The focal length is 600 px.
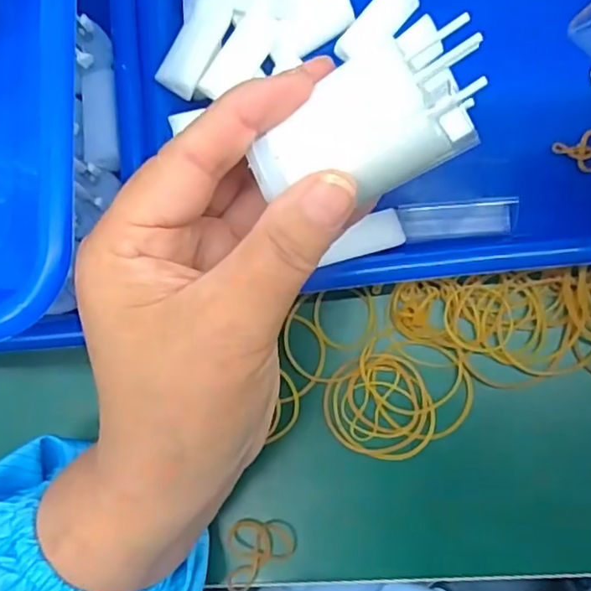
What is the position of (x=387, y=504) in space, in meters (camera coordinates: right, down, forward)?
(0.044, 0.100, 0.283)

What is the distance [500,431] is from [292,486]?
102 millimetres

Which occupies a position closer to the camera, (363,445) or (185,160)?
(185,160)

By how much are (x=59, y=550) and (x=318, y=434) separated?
0.126 m

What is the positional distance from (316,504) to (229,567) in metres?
0.050

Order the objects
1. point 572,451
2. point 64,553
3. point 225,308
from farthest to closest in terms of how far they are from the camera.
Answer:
point 572,451 → point 64,553 → point 225,308

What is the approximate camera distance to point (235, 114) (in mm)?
175

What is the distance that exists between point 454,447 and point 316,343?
0.081 m

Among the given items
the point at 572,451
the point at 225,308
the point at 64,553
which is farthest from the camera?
the point at 572,451

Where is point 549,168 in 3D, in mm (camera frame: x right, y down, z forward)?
(120, -60, 280)

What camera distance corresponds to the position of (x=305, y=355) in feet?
0.930

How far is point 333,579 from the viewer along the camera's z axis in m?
0.285

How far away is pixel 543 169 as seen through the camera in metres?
0.280

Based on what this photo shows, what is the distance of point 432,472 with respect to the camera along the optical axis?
27.9 centimetres

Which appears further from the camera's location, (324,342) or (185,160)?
(324,342)

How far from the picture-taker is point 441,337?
0.273 meters

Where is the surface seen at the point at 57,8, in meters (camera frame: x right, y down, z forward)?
(-0.081, -0.097, 0.205)

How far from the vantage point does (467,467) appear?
275 millimetres

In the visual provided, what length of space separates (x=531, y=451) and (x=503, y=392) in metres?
0.029

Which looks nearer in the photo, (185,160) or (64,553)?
(185,160)

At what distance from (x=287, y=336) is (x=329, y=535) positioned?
0.099 m

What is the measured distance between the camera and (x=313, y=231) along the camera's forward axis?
172 millimetres

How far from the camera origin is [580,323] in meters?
0.267
